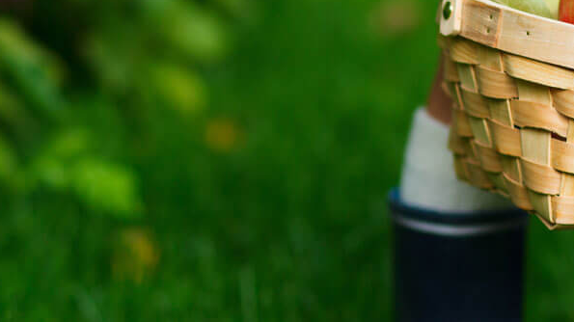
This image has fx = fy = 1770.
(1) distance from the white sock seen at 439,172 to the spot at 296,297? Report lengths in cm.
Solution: 34.9 cm
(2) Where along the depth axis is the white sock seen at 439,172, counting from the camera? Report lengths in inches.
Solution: 47.8 in
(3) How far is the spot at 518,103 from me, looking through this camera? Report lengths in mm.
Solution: 995 mm
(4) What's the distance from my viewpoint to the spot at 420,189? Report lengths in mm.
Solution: 1224 mm
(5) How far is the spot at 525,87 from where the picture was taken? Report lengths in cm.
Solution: 98.9 cm
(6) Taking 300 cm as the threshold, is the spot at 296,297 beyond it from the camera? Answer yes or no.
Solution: no
